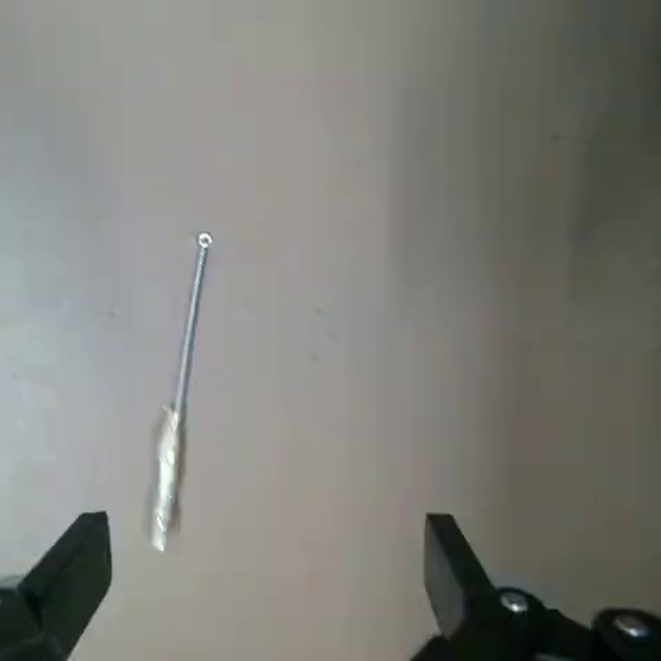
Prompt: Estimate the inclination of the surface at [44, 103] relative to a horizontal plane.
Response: 0 deg

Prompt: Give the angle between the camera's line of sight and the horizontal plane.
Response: 75 deg

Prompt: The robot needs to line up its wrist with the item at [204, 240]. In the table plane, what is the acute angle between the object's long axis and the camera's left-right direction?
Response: 77 deg

